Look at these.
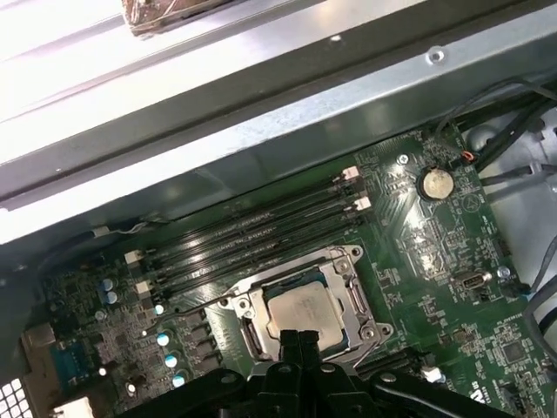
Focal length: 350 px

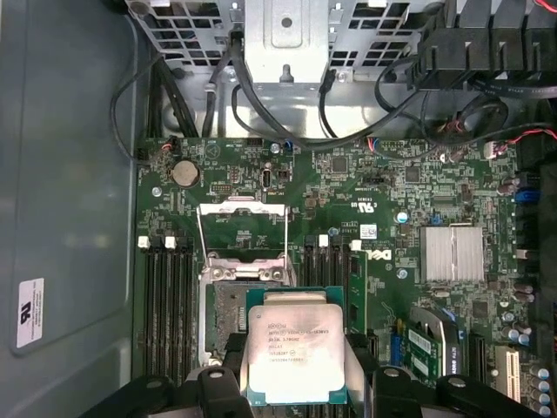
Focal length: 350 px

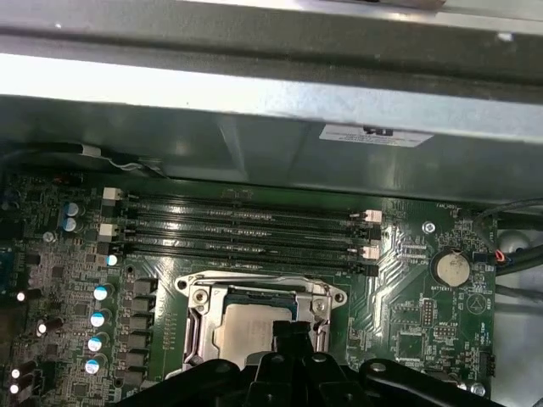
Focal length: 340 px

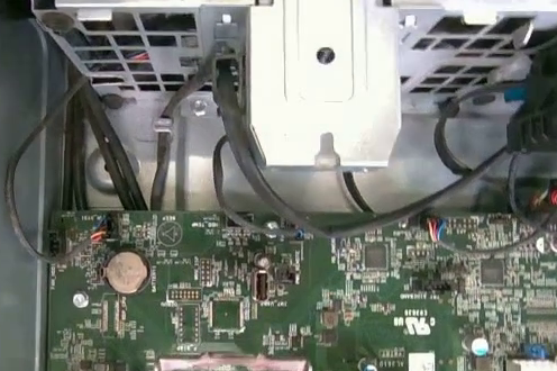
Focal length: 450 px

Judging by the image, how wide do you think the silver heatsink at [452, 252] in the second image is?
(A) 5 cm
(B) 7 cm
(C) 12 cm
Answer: (A) 5 cm
